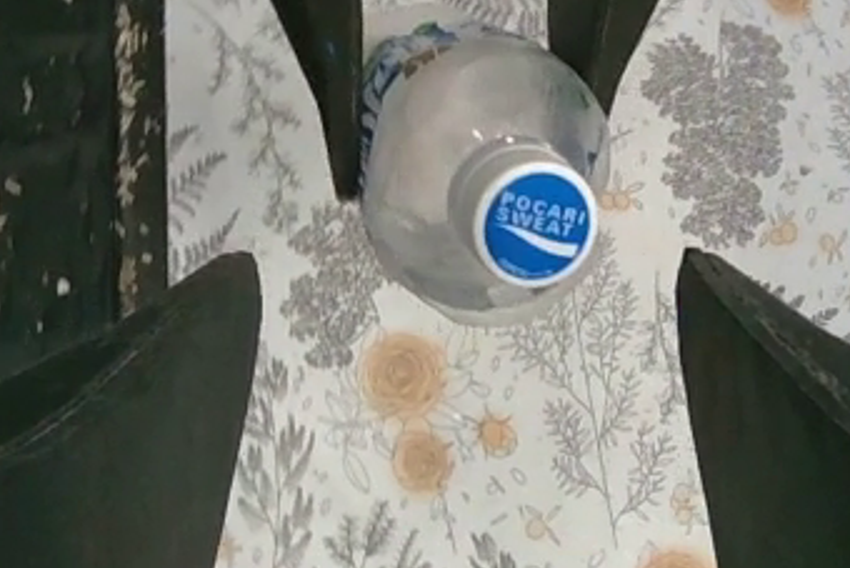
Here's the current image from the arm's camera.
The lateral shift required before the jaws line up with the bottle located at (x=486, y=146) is 3mm to the right.
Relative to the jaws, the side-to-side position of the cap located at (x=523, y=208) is 11mm to the right.
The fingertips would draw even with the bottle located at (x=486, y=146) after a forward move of 68mm.
